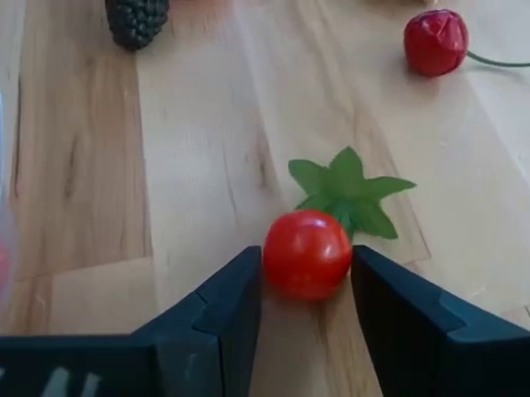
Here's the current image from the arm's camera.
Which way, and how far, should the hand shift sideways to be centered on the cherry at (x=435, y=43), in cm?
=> right 4.9 centimetres
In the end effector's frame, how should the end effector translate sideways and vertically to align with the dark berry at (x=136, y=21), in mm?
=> left 64 millimetres and up 72 millimetres
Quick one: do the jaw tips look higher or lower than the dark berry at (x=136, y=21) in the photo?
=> lower
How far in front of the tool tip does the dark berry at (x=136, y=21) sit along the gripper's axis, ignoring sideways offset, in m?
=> 0.053 metres
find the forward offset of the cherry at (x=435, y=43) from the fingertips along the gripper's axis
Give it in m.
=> 0.053 metres
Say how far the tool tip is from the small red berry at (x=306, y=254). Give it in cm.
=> 1.3 centimetres
